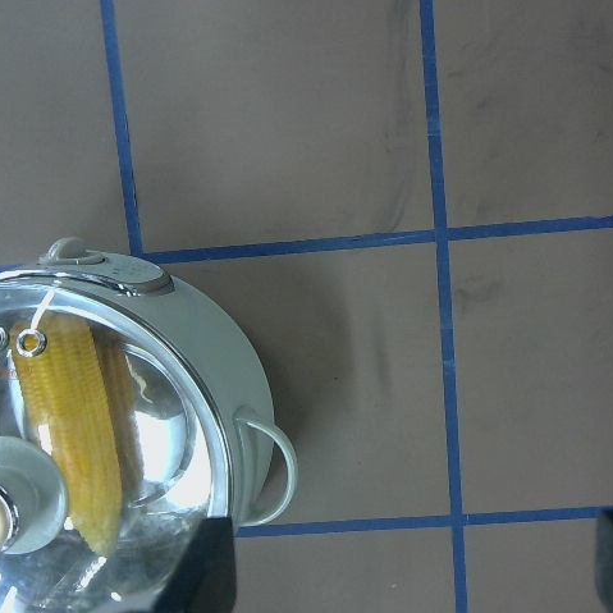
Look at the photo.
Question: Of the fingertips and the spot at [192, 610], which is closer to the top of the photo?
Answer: The fingertips.

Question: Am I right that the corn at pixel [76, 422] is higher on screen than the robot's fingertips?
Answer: Yes.

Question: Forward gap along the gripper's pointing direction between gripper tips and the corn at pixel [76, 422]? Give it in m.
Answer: 0.238 m.

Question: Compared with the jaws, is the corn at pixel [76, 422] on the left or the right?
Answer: Left.

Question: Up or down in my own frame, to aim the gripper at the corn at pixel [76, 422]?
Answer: Down.

